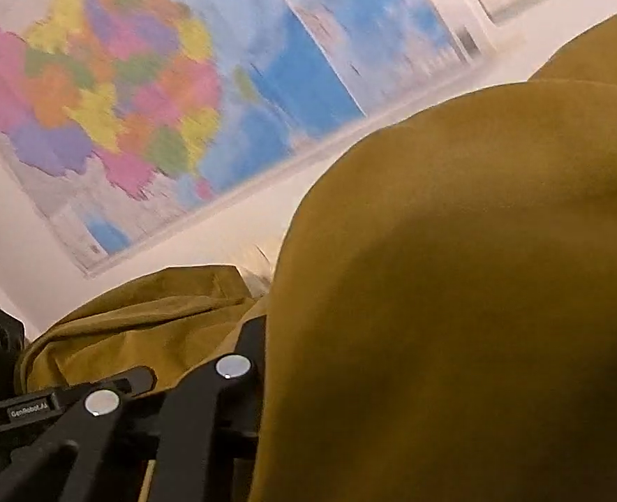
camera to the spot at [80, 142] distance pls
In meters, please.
About 0.661 meters
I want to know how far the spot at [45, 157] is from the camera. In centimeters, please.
About 72.6 centimeters
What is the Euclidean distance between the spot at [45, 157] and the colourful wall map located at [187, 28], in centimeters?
About 46.6 centimeters
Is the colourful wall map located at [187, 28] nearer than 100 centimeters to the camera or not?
Yes
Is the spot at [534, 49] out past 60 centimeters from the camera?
No
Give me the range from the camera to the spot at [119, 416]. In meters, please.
About 0.074 meters
